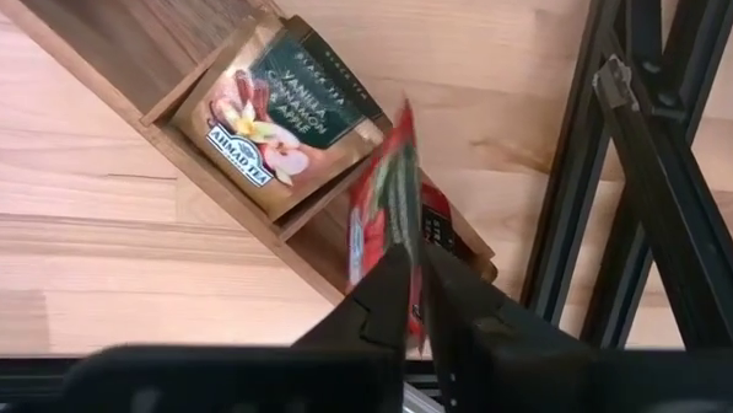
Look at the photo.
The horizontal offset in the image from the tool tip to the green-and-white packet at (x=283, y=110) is 4.9 centimeters to the left.
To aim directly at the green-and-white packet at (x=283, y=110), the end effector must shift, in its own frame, up.
